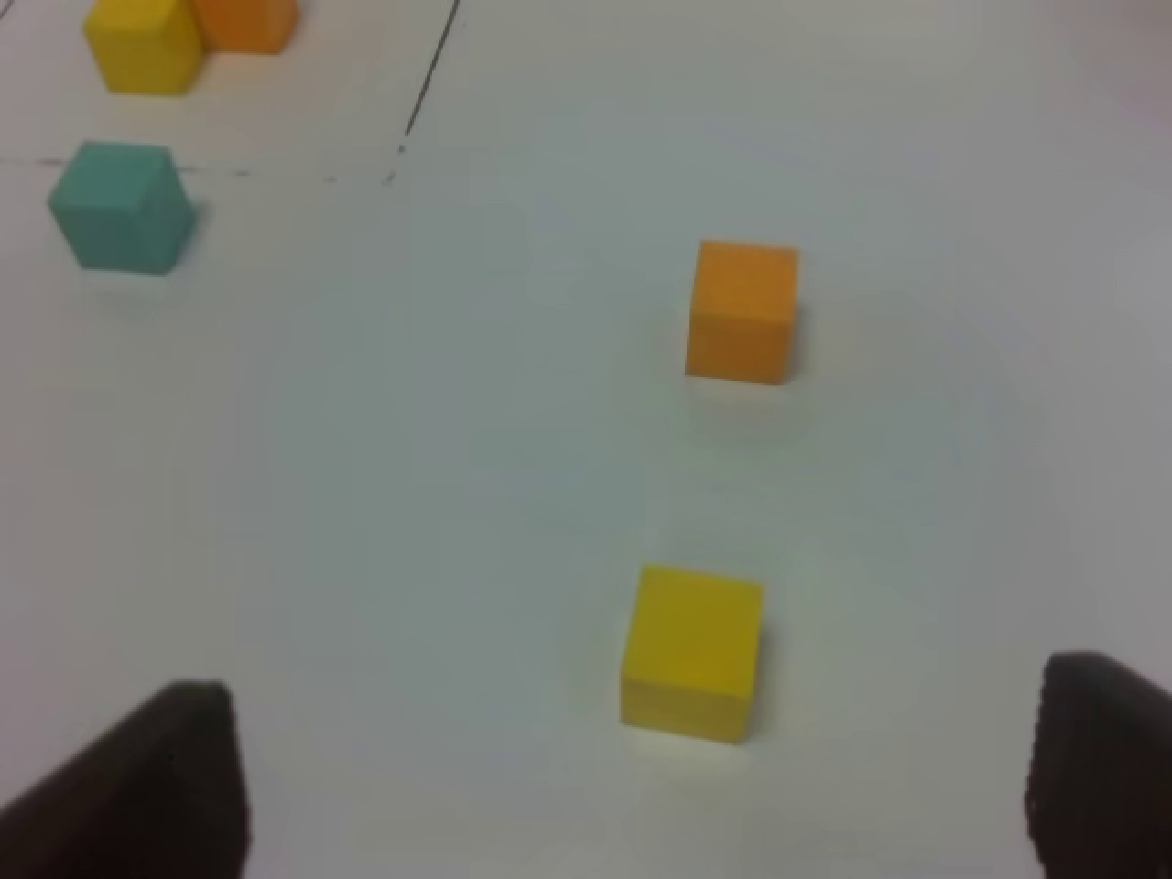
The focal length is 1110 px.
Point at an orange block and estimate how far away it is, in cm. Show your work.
Pixel: (746, 282)
Edge pixels: (736, 380), (749, 245)
Size in the image = √((749 - 736)² + (380 - 245)²) = 136 px
Actual size ≈ 5.5 cm
Distance = focal length · actual size / size in the image = 1110 · 5.5 / 136 = 44.9 cm
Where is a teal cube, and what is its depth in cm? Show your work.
Pixel: (119, 206)
Edge pixels: (49, 201), (194, 214)
Size in the image = √((194 - 49)² + (214 - 201)²) = 146 px
Actual size ≈ 6.2 cm
Distance = focal length · actual size / size in the image = 1110 · 6.2 / 146 = 47.1 cm
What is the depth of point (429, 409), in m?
0.464
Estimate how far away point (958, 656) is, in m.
0.392
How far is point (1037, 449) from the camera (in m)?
0.449
